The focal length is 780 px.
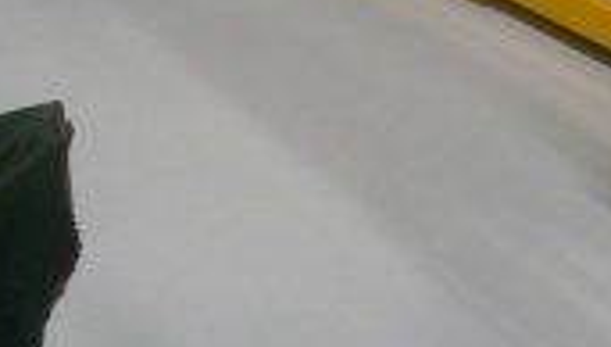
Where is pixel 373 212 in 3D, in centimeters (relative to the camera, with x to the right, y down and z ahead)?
(2.0, 1.1, 22.9)

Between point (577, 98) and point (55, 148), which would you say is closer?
point (55, 148)

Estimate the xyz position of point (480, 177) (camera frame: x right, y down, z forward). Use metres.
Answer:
(0.055, 0.001, 0.245)

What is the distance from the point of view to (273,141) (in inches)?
9.91

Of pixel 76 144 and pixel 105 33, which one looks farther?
pixel 105 33

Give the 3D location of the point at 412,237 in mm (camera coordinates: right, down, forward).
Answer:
(30, 18, 223)

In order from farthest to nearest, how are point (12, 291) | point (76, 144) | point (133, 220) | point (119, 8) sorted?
point (119, 8) → point (76, 144) → point (133, 220) → point (12, 291)

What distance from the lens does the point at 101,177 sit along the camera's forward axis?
23.3 centimetres

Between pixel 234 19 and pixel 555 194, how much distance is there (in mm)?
144

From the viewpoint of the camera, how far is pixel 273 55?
29.2 centimetres

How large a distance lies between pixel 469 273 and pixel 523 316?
0.060ft

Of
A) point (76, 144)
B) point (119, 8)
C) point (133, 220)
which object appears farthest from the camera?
point (119, 8)

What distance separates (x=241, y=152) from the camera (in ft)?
0.812

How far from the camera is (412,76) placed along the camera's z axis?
0.287 m

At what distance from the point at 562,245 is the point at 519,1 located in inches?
5.14

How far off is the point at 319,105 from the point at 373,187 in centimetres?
4.5

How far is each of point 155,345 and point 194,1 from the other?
0.173 metres

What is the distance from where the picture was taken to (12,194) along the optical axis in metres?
0.077

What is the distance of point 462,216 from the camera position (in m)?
0.231

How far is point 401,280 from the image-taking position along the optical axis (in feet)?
0.689

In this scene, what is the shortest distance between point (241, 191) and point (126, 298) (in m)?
0.050

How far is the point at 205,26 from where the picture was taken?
30.4 centimetres

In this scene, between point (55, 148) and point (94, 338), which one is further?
point (94, 338)
